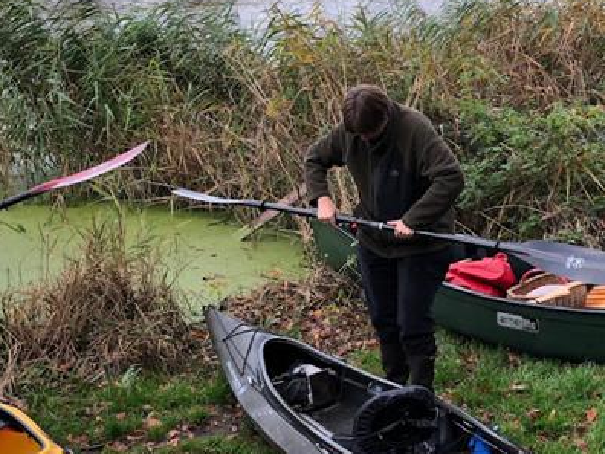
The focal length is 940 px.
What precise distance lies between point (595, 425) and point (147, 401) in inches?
95.4

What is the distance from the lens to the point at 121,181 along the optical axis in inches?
334

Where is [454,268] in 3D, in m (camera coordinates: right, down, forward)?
(1.00, 0.28, 6.20)

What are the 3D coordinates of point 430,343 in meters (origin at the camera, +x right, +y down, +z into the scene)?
(0.61, 0.56, 4.49)

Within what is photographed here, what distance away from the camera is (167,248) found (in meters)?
7.62

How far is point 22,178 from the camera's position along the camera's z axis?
887cm

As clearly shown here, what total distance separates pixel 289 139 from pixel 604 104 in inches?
113

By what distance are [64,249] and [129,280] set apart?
182 centimetres

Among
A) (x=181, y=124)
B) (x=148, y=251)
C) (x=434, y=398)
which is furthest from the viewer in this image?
(x=181, y=124)

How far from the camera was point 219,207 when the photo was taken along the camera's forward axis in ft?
27.8

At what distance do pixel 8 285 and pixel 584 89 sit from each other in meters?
5.37

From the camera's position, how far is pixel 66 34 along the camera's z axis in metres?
8.79

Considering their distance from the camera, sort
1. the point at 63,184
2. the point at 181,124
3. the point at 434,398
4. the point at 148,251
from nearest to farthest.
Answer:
the point at 434,398 → the point at 63,184 → the point at 148,251 → the point at 181,124

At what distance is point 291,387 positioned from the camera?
15.5ft

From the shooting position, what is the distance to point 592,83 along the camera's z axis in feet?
29.3

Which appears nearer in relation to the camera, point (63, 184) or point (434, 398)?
point (434, 398)

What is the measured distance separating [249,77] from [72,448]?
4.60 metres

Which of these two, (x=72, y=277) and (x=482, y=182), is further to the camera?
(x=482, y=182)

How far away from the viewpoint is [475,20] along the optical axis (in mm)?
9051

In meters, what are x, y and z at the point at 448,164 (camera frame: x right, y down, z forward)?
(0.65, -0.28, 4.25)

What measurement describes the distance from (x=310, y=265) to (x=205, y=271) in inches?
32.8

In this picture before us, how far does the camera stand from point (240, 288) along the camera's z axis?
6939 mm
